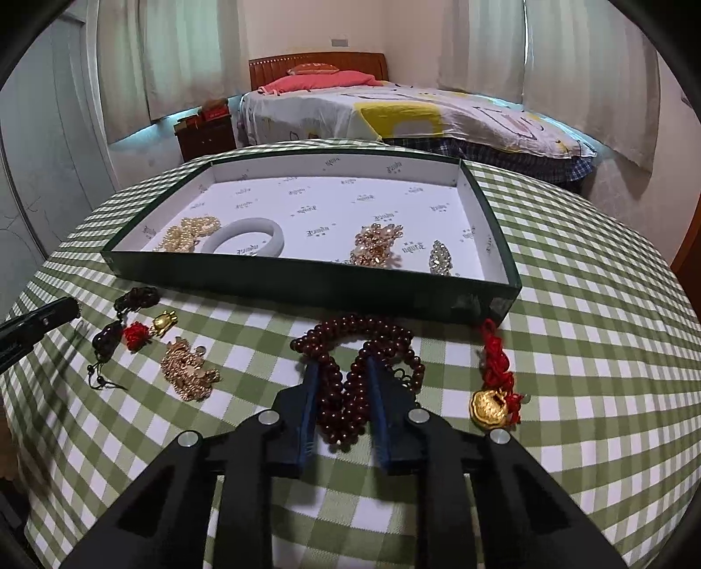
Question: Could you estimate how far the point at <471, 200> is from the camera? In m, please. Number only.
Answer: 0.213

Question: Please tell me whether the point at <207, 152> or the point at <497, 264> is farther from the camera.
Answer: point at <207, 152>

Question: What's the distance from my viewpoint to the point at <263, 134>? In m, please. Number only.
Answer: 1.204

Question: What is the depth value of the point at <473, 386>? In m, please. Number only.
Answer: 0.119

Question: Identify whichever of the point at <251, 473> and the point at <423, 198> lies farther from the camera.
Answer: point at <423, 198>

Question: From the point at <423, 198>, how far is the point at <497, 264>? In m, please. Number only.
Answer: 0.132

